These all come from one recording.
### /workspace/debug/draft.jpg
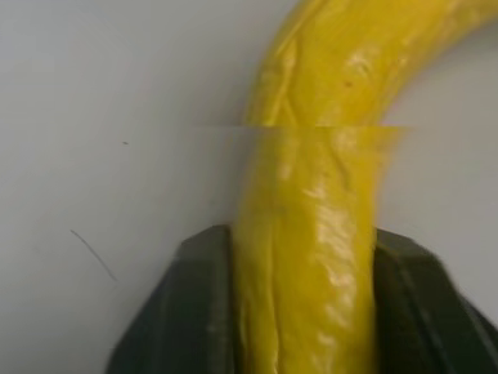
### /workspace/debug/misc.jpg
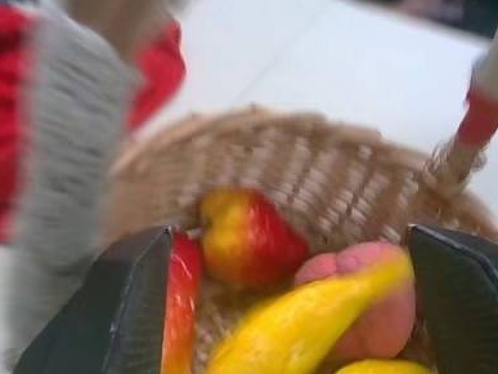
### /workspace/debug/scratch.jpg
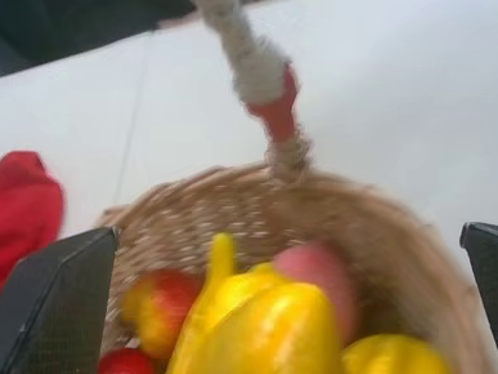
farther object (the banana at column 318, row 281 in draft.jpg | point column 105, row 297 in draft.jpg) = Point column 105, row 297 in draft.jpg.
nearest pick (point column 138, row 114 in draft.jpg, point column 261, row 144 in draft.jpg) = Point column 261, row 144 in draft.jpg.
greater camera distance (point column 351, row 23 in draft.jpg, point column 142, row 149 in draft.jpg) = Point column 142, row 149 in draft.jpg.
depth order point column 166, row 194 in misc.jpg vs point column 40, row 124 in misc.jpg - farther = Point column 166, row 194 in misc.jpg.
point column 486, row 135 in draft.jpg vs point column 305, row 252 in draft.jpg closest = Point column 305, row 252 in draft.jpg.
